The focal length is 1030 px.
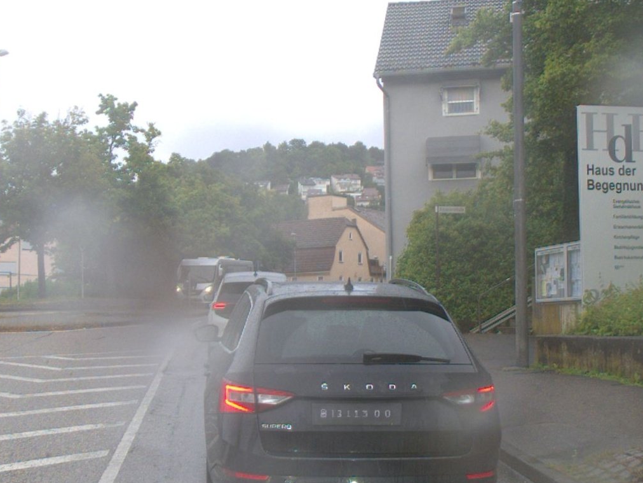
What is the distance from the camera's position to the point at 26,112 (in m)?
44.1

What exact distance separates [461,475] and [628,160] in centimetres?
1154

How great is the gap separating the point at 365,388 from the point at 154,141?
51584 millimetres

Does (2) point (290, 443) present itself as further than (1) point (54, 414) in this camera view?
No

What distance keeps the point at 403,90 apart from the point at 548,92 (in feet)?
53.5

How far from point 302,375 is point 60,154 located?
42619mm

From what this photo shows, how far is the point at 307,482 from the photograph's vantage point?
519 cm

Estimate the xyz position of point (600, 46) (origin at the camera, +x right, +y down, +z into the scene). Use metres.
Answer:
(4.65, -3.08, 17.37)

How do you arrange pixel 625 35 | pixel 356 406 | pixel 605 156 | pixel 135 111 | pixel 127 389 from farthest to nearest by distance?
pixel 135 111
pixel 625 35
pixel 605 156
pixel 127 389
pixel 356 406

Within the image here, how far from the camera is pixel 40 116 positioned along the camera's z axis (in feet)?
144

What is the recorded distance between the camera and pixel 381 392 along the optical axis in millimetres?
5241

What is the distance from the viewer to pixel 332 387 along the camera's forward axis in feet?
17.0

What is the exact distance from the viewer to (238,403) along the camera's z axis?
5.34 m

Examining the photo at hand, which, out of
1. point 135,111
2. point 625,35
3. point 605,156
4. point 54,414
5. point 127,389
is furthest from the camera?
point 135,111

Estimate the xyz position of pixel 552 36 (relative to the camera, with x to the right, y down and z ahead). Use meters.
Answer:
(4.26, -3.60, 19.21)

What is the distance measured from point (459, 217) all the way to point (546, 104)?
7.72m

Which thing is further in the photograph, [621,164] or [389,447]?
[621,164]

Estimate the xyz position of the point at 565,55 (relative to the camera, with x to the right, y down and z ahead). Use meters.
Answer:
(4.64, -3.38, 19.86)

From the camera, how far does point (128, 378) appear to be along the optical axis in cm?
1498

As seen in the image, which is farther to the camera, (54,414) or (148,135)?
(148,135)

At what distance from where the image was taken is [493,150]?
33334mm

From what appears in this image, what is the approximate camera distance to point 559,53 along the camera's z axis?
60.3 feet

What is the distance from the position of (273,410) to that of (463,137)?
2860 centimetres
